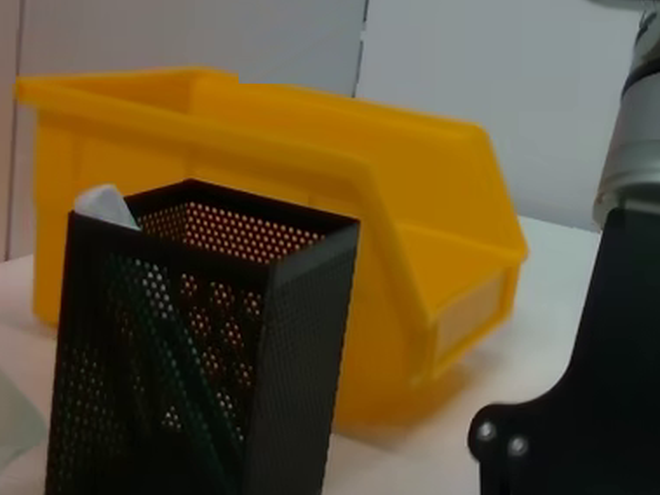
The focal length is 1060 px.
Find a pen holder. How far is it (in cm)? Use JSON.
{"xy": [192, 448], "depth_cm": 33.2}
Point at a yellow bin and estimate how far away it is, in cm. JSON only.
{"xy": [377, 222], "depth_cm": 42.9}
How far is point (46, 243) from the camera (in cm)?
50.6
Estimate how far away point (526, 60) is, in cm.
90.2
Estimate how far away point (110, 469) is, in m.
0.342
